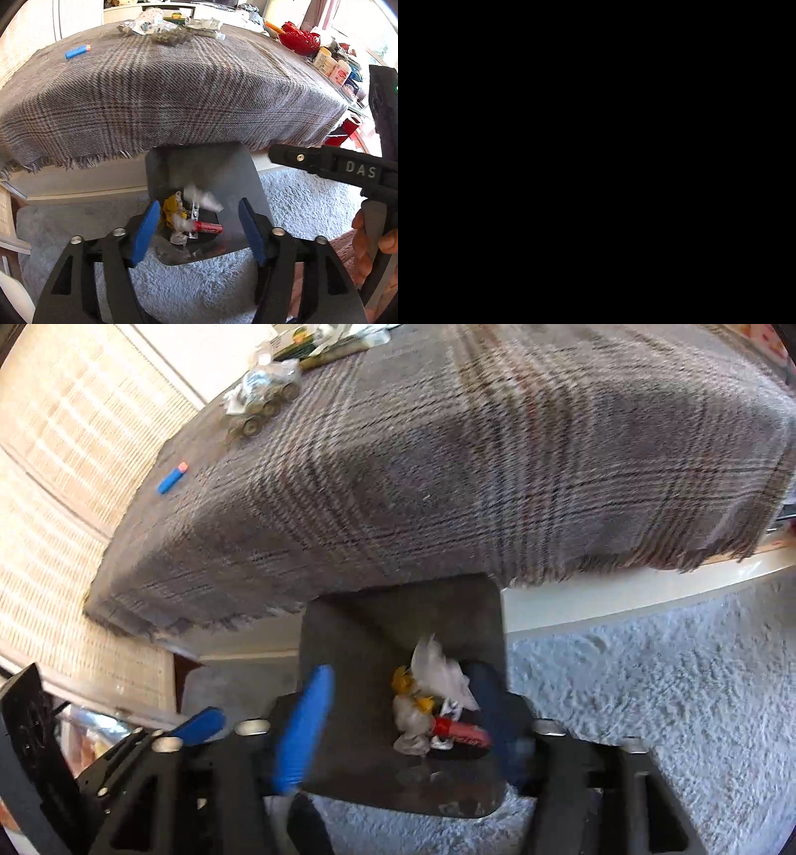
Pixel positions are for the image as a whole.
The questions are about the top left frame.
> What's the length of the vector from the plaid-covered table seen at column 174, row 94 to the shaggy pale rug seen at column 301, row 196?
About 626 millimetres.
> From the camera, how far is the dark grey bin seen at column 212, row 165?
266 millimetres.
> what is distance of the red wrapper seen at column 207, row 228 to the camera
The camera is 210 millimetres from the red wrapper seen at column 207, row 228.
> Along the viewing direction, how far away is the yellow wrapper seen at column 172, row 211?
Depth: 214 millimetres.
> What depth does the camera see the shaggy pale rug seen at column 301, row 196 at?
It's 536 millimetres away.
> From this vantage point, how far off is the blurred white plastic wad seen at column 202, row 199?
236 millimetres from the camera.
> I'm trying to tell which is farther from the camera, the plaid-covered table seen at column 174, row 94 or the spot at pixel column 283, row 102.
The spot at pixel column 283, row 102 is further.
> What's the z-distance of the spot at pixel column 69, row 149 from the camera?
Somewhere near 175 millimetres.
